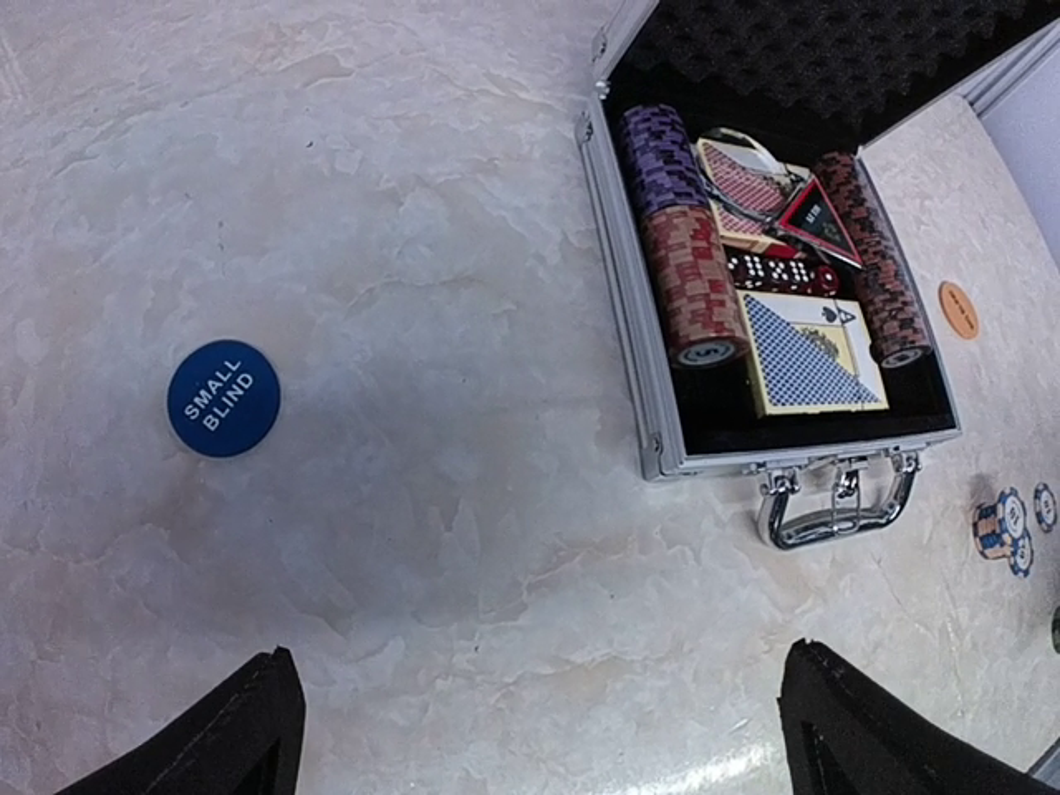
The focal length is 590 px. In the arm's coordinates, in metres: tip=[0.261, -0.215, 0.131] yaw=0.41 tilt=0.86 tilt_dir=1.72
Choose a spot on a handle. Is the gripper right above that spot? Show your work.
Handle: pixel (833, 522)
Spot straight below the gripper: (446, 648)
Error right in the picture ≈ 0.183 m
Error up in the picture ≈ 0.045 m
Picture right, in the arm's axes = (cos(yaw), sin(yaw)) = (cos(0.41), sin(0.41)) = (0.917, 0.399)
Picture up, in the arm's axes = (-sin(yaw), cos(yaw)) = (-0.399, 0.917)
Move = error right × picture right + error up × picture up = 0.183 × (0.917, 0.399) + 0.045 × (-0.399, 0.917) = (0.150, 0.114) m
Target = tip + move = (0.261, -0.215) + (0.150, 0.114) = (0.411, -0.101) m
Distance to move = √(0.150² + 0.114²) = 0.188 m
Lined up (within 0.02 m)? 0.188 ≥ 0.02, so no
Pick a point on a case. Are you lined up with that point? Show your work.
Case: pixel (815, 78)
Spot straight below the gripper: (446, 648)
Error right in the picture ≈ 0.193 m
Error up in the picture ≈ 0.290 m
Picture right, in the arm's axes = (cos(yaw), sin(yaw)) = (cos(0.41), sin(0.41)) = (0.917, 0.399)
Picture up, in the arm's axes = (-sin(yaw), cos(yaw)) = (-0.399, 0.917)
Move = error right × picture right + error up × picture up = 0.193 × (0.917, 0.399) + 0.290 × (-0.399, 0.917) = (0.061, 0.343) m
Target = tip + move = (0.261, -0.215) + (0.061, 0.343) = (0.322, 0.128) m
Distance to move = √(0.061² + 0.343²) = 0.348 m
Lined up (within 0.02 m)? 0.348 ≥ 0.02, so no
